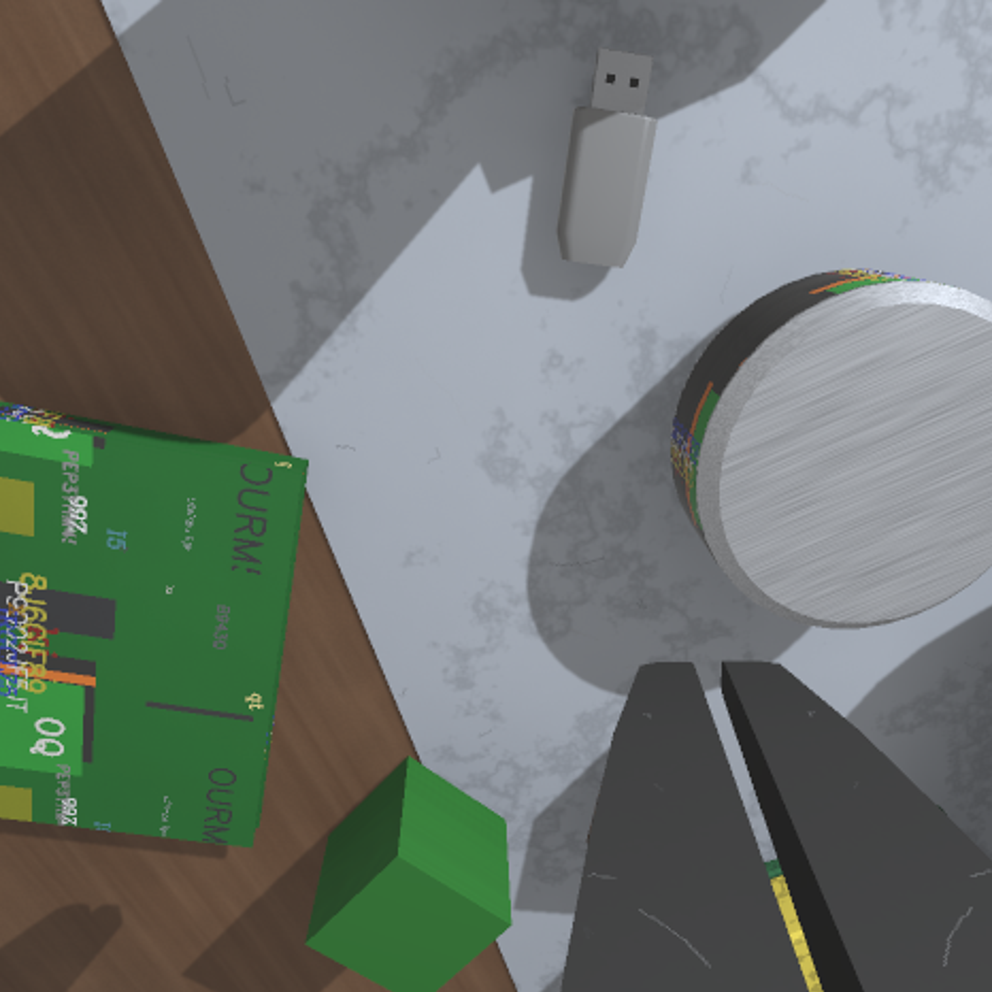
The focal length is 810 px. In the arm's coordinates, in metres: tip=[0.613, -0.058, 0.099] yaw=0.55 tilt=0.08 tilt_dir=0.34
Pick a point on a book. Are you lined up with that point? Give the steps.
Book: pixel (62, 616)
Spot straight below the gripper: (590, 435)
Offset right in the picture: about -0.141 m
Offset up in the picture: about -0.040 m
Picture right, in the arm's axes = (cos(yaw), sin(yaw)) = (cos(0.55), sin(0.55)) = (0.853, 0.523)
Picture up, in the arm's axes = (-sin(yaw), cos(yaw)) = (-0.523, 0.853)
Move = offset right * picture right + offset up * picture up = -0.141 * (0.853, 0.523) + (-0.040) * (-0.523, 0.853) = (-0.099, -0.108) m
New position = tip + move = (0.613, -0.058) + (-0.099, -0.108) = (0.514, -0.166) m
Length of the move = sqrt((-0.099)^2 + (-0.108)^2) = 0.147 m
Lined up (within 0.02 m)? 0.147 >= 0.02, so no
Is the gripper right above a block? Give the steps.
Block: pixel (411, 884)
Spot straight below the gripper: (590, 435)
Offset right in the picture: about -0.053 m
Offset up in the picture: about -0.109 m
Picture right, in the arm's axes = (cos(yaw), sin(yaw)) = (cos(0.55), sin(0.55)) = (0.853, 0.523)
Picture up, in the arm's axes = (-sin(yaw), cos(yaw)) = (-0.523, 0.853)
Move = offset right * picture right + offset up * picture up = -0.053 * (0.853, 0.523) + (-0.109) * (-0.523, 0.853) = (0.012, -0.121) m
New position = tip + move = (0.613, -0.058) + (0.012, -0.121) = (0.625, -0.179) m
Length of the move = sqrt(0.012^2 + (-0.121)^2) = 0.122 m
Lined up (within 0.02 m)? 0.122 >= 0.02, so no
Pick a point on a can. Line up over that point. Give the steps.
Can: pixel (863, 445)
Spot straight below the gripper: (590, 435)
Offset right in the picture: about 0.056 m
Offset up in the picture: about 0.005 m
Picture right, in the arm's axes = (cos(yaw), sin(yaw)) = (cos(0.55), sin(0.55)) = (0.853, 0.523)
Picture up, in the arm's axes = (-sin(yaw), cos(yaw)) = (-0.523, 0.853)
Move = offset right * picture right + offset up * picture up = 0.056 * (0.853, 0.523) + 0.005 * (-0.523, 0.853) = (0.045, 0.034) m
New position = tip + move = (0.613, -0.058) + (0.045, 0.034) = (0.658, -0.024) m
Length of the move = sqrt(0.045^2 + 0.034^2) = 0.056 m
Lined up already (within 0.02 m)? 0.056 >= 0.02, so no
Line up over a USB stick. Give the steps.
USB stick: pixel (607, 162)
Spot straight below the gripper: (590, 435)
Offset right in the picture: about 0.003 m
Offset up in the picture: about 0.065 m
Picture right, in the arm's axes = (cos(yaw), sin(yaw)) = (cos(0.55), sin(0.55)) = (0.853, 0.523)
Picture up, in the arm's axes = (-sin(yaw), cos(yaw)) = (-0.523, 0.853)
Move = offset right * picture right + offset up * picture up = 0.003 * (0.853, 0.523) + 0.065 * (-0.523, 0.853) = (-0.031, 0.057) m
New position = tip + move = (0.613, -0.058) + (-0.031, 0.057) = (0.582, -0.001) m
Length of the move = sqrt((-0.031)^2 + 0.057^2) = 0.065 m
Lined up already (within 0.02 m)? 0.065 >= 0.02, so no
